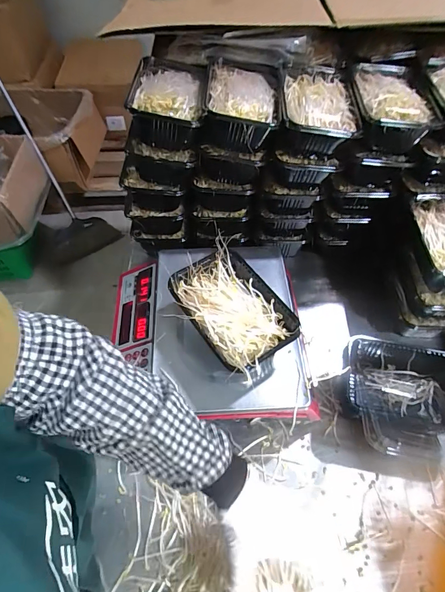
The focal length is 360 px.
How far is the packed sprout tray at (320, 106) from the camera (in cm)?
59.8
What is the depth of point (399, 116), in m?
0.57
